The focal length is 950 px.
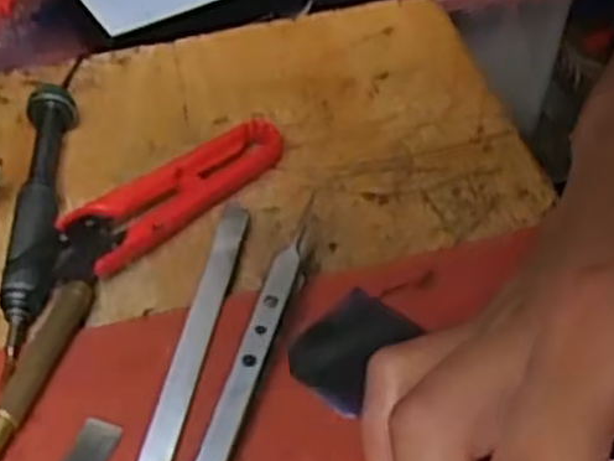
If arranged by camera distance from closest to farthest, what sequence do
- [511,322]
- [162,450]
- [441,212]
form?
[511,322] → [162,450] → [441,212]

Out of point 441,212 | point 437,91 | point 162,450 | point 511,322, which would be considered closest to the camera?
point 511,322

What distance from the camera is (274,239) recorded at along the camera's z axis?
314mm

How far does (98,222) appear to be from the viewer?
30.4 centimetres

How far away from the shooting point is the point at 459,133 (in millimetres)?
344

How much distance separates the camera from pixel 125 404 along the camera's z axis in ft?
0.875

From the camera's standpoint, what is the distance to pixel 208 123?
13.73 inches

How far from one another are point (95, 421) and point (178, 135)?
12.1 cm

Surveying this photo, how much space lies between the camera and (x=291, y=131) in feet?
1.132

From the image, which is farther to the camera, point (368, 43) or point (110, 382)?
point (368, 43)

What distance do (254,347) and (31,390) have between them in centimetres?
6.4

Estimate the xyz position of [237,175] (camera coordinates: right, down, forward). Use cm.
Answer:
(-2.4, -1.8, 32.0)

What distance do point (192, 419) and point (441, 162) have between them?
13.1cm

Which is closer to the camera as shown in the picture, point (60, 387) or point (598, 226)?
point (598, 226)

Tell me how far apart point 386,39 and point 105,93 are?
11.2 centimetres

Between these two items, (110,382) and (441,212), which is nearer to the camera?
(110,382)

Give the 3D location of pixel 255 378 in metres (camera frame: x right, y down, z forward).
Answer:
(-0.014, 0.041, 0.264)

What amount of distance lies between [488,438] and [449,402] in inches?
0.50

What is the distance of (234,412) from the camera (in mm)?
259

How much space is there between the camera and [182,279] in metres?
0.305

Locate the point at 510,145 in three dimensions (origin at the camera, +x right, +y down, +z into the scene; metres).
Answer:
(0.072, -0.030, 0.339)

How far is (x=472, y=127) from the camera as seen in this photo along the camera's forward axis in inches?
13.60

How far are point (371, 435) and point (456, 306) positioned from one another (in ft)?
0.213
